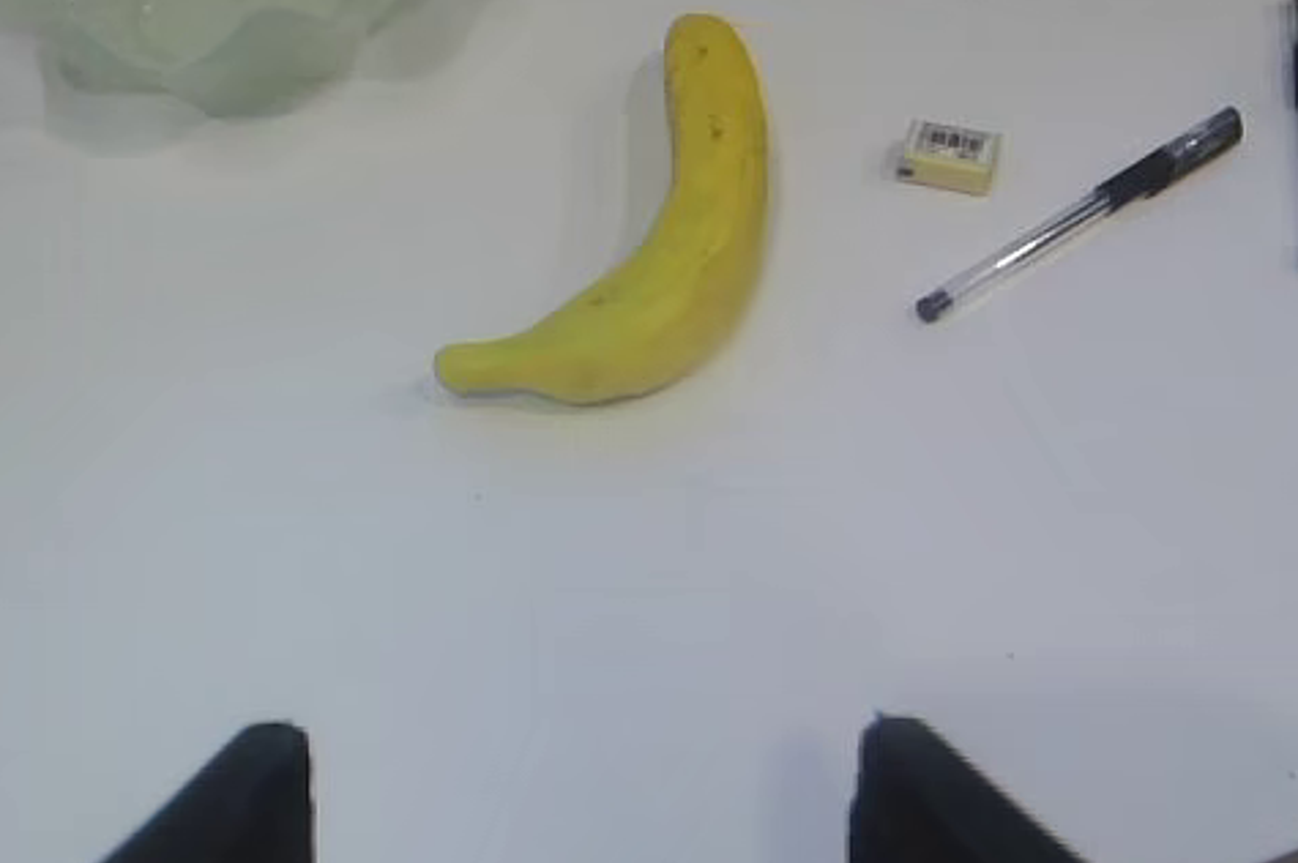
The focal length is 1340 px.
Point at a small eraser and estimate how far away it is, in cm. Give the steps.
Location: (941, 154)
Endpoints: (903, 149), (995, 165)
Span in pixels = √((995 − 903)² + (165 − 149)²) = 93 px
Physical span ≈ 3.2 cm
Distance = focal length × physical span ÷ span in pixels = 1340 × 3.2 ÷ 93 = 46.1 cm
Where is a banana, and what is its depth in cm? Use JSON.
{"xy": [668, 309], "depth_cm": 41.5}
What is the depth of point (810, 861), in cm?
34.1
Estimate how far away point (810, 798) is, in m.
0.351
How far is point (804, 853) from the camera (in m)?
0.343
